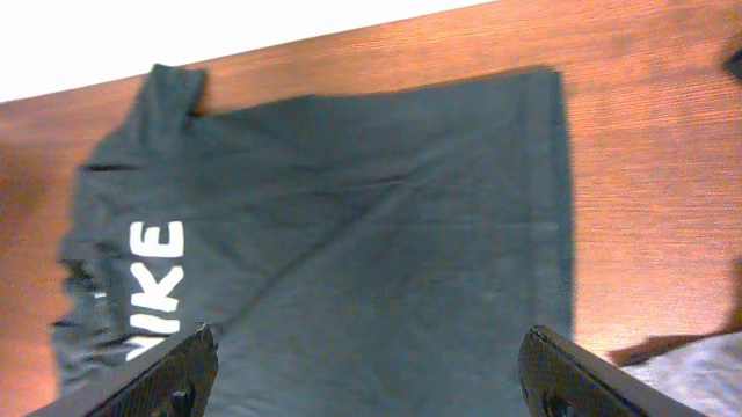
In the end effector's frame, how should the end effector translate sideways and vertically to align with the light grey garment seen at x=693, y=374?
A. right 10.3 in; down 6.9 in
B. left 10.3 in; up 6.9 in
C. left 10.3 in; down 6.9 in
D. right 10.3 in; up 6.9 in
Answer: A.
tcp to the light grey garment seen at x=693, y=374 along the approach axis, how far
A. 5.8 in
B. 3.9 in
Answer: A.
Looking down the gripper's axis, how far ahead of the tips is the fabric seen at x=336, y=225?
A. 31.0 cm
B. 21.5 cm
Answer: A.
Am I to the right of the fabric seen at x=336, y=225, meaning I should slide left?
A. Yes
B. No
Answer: A.
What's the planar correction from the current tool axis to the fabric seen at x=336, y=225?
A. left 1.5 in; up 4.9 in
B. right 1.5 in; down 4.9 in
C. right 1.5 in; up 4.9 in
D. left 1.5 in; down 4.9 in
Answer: D.
